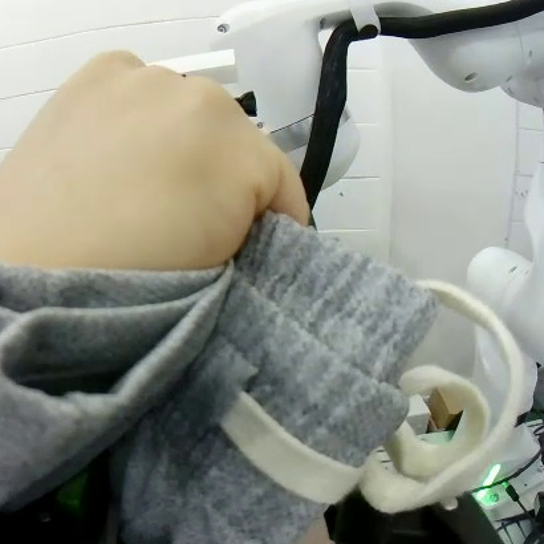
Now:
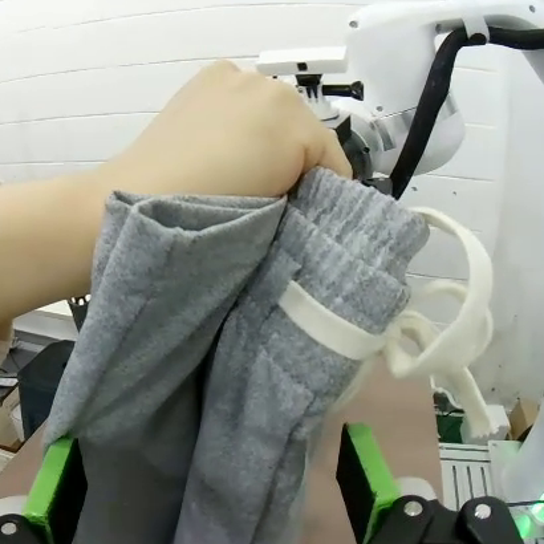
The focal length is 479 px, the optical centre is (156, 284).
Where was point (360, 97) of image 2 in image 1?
[253, 111]
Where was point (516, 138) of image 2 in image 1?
[402, 133]
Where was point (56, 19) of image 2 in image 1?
out of view
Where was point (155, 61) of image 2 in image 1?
[27, 93]
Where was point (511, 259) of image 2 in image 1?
[407, 251]
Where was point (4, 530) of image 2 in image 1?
on the gripper
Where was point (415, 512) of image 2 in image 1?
on the gripper
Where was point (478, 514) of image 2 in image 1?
on the gripper
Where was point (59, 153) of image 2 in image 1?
out of view
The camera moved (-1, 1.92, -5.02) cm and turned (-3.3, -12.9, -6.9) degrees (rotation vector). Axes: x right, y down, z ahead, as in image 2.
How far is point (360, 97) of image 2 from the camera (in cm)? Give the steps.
Same point in image 1: (253, 111)
Lens distortion: too large to triangulate
Estimated depth ~ 34.9 cm
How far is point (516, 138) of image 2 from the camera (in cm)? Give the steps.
Same point in image 1: (402, 133)
Lens distortion: too large to triangulate
Estimated depth ~ 120.8 cm
